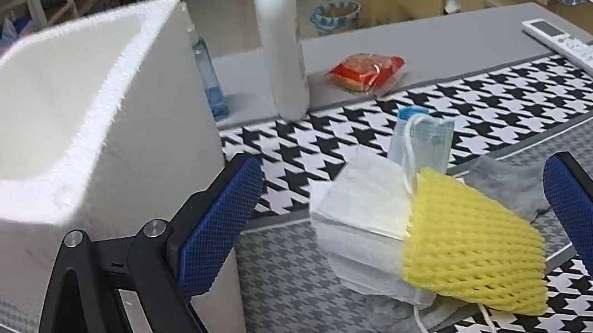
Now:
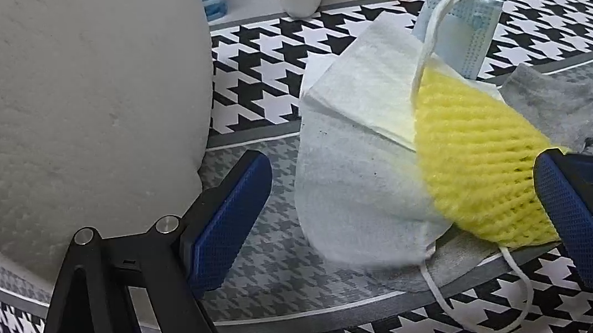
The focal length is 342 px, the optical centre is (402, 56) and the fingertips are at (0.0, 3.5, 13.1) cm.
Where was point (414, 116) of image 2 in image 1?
[397, 216]
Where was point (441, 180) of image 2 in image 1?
[423, 259]
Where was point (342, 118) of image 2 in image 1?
[343, 225]
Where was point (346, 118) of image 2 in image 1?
[347, 224]
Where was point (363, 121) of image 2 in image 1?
[359, 225]
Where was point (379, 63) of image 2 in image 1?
[367, 180]
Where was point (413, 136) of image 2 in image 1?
[398, 230]
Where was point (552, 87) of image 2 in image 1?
[507, 172]
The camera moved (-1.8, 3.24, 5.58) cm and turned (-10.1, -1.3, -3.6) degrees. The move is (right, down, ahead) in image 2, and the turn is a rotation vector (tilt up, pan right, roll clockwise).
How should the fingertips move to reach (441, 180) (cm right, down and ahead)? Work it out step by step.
Match in image 1: (423, 259)
Lens distortion: too large to triangulate
Depth by eye ≈ 12.6 cm
Right of the camera ≈ 1.5 cm
Down from the camera ≈ 4.8 cm
From the fingertips = (right, down, depth) - fingertips = (1.5, 4.8, 12.6) - (0.0, 3.5, 13.1) = (1.5, 1.3, -0.5) cm
Is that point where the fingertips would close? maybe
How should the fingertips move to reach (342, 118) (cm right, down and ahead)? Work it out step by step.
Match in image 1: (343, 225)
Lens distortion: too large to triangulate
Depth by eye ≈ 12.7 cm
Right of the camera = (x - centre x) × depth / focal length = (342 - 402) × 12.7 / 342 = -2.2 cm
Down from the camera = (y - centre y) × depth / focal length = (118 - 56) × 12.7 / 342 = 2.3 cm
From the fingertips = (right, down, depth) - fingertips = (-2.2, 2.3, 12.7) - (0.0, 3.5, 13.1) = (-2.2, -1.2, -0.4) cm
Is that point where the fingertips would close? maybe
